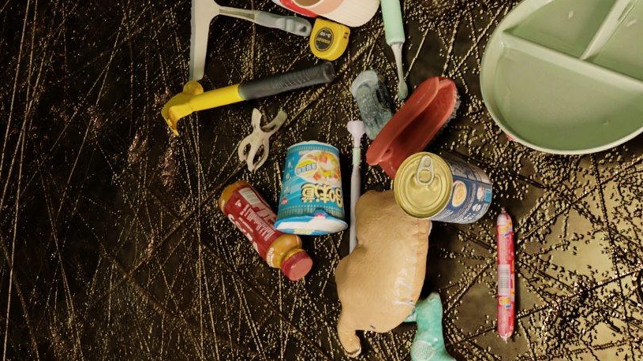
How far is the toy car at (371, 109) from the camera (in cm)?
97.8
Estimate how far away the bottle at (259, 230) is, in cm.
102.7
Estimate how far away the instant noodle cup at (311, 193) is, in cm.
97.8
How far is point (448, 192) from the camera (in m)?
0.81
